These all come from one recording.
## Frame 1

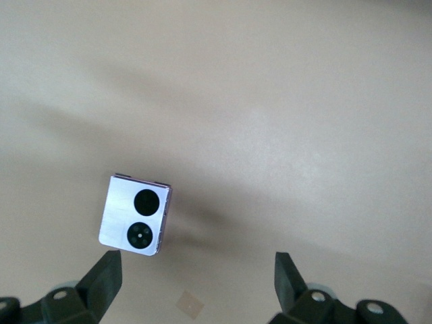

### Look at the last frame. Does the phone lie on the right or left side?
Left

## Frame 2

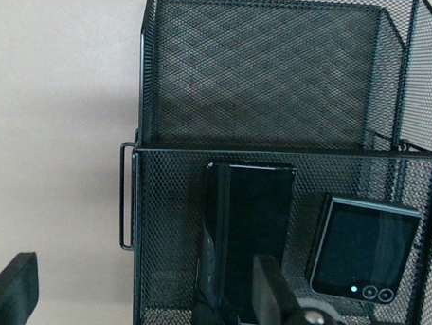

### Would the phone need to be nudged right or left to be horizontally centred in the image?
Left

